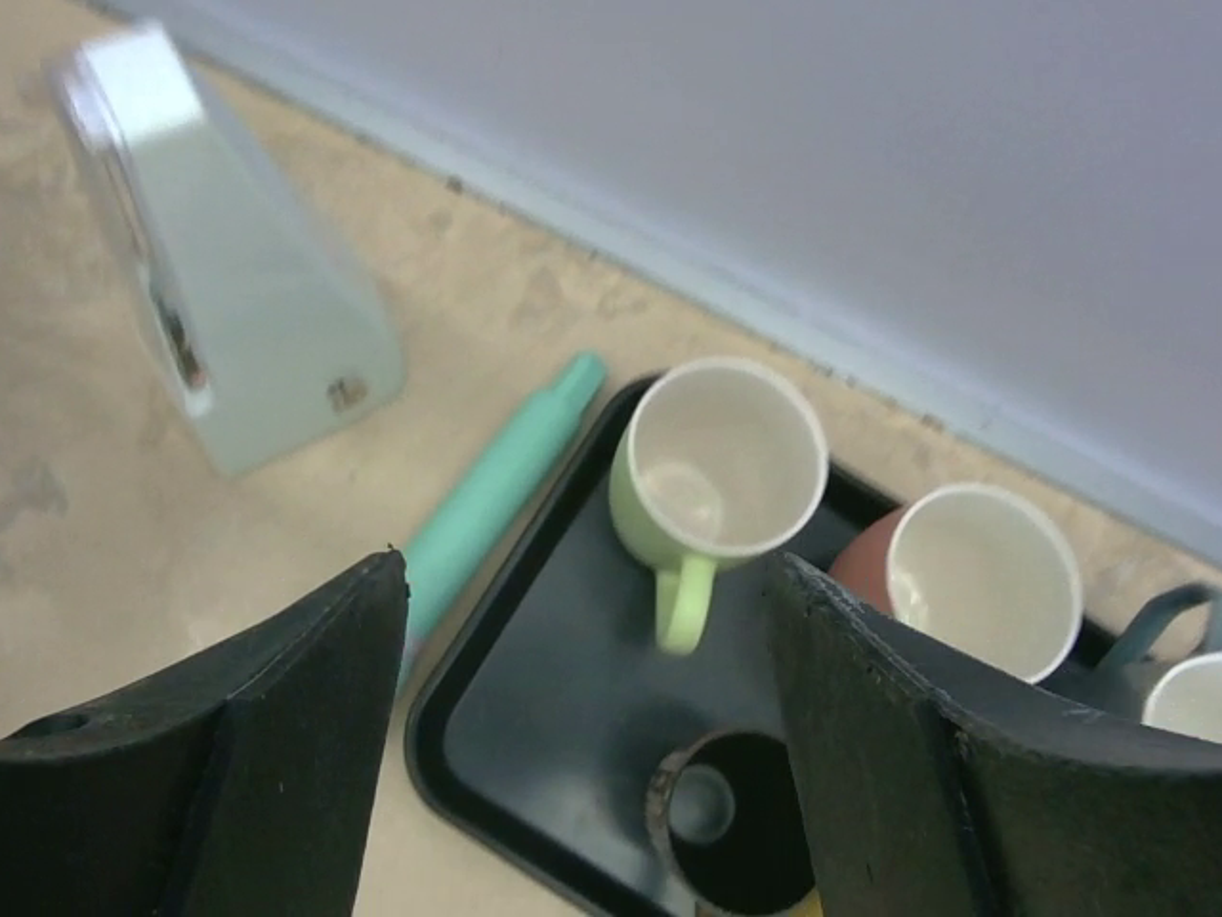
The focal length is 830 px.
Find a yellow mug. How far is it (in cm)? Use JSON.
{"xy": [718, 482], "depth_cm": 41.5}
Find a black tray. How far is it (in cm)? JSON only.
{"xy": [554, 707], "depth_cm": 39.0}
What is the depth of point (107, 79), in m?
0.231
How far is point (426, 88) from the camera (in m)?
0.473
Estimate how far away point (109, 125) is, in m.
0.229
